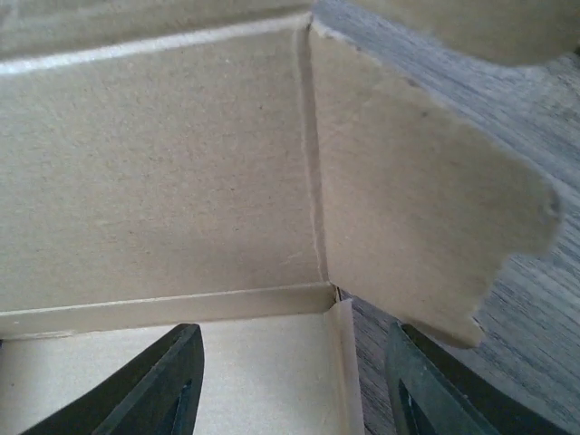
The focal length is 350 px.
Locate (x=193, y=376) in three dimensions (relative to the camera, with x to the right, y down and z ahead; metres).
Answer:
(-0.026, 0.044, 0.096)

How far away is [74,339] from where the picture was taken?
180mm

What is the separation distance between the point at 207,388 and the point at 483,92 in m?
0.215

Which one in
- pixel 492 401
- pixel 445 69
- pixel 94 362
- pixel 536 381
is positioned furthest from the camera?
pixel 445 69

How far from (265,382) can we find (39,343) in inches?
4.75

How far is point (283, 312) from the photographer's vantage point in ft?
0.551

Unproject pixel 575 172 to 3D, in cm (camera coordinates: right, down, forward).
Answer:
(14.7, -2.3, 17.9)

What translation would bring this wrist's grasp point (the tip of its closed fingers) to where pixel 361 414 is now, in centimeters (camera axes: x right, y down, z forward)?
(3.1, 5.3, 6.0)

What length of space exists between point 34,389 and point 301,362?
13.4 centimetres

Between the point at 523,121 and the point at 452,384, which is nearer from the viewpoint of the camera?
the point at 452,384

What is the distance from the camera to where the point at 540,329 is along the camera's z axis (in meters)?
0.158

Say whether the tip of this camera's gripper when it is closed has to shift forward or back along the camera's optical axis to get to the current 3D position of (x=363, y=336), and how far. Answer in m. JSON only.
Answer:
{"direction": "forward", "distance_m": 0.070}

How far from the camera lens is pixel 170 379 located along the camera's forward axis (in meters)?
0.077

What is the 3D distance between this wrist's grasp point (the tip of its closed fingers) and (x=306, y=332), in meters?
0.077

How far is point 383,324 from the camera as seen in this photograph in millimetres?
166

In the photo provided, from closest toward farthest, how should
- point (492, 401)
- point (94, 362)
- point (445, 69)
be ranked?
point (492, 401) < point (94, 362) < point (445, 69)

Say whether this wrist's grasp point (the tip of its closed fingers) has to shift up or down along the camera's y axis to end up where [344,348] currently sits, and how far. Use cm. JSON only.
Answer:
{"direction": "down", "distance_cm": 2.7}

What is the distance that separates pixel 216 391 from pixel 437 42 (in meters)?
0.231

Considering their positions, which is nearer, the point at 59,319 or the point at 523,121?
the point at 59,319

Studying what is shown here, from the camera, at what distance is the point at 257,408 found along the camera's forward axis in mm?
161

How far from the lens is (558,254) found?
168 millimetres

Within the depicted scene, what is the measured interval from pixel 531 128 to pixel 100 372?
0.846ft

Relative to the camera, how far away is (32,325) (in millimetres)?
167

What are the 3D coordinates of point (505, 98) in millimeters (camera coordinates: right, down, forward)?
(122, -67, 197)

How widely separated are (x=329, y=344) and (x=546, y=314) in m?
0.100

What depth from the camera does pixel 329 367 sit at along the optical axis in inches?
6.42

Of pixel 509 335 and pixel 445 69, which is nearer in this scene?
pixel 509 335
